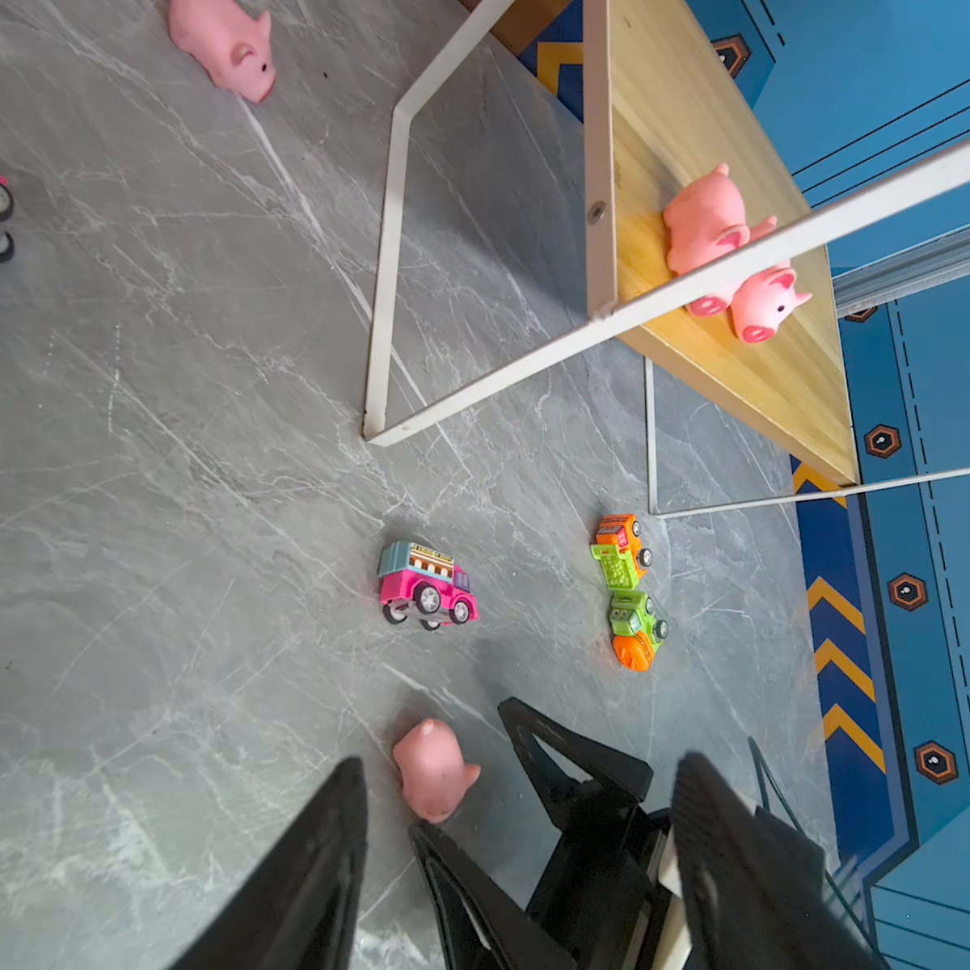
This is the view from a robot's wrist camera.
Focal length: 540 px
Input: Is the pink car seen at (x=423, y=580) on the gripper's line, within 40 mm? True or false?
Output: false
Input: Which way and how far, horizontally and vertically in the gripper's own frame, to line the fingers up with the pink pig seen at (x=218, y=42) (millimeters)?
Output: left by 132 mm and up by 140 mm
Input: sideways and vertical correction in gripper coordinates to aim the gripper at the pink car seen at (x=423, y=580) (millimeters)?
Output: left by 48 mm and down by 77 mm
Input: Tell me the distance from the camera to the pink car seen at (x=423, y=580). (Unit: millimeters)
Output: 269 mm
